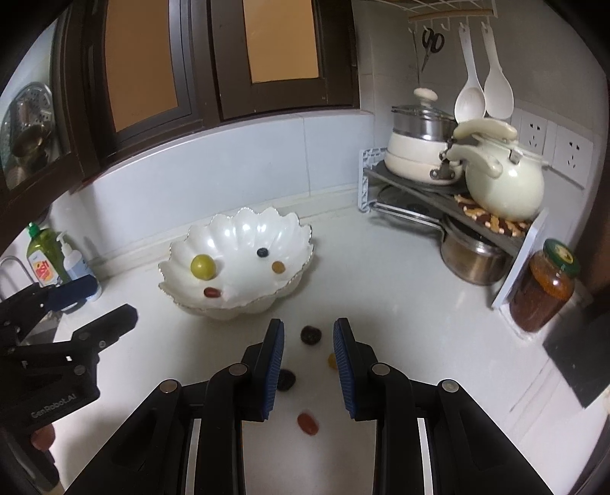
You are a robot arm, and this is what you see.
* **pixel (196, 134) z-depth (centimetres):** 43.0
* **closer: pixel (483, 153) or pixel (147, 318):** pixel (483, 153)
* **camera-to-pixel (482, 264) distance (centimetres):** 32.7
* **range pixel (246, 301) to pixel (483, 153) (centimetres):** 42.3
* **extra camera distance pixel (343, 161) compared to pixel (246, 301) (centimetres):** 17.3
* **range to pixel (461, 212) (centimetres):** 32.1
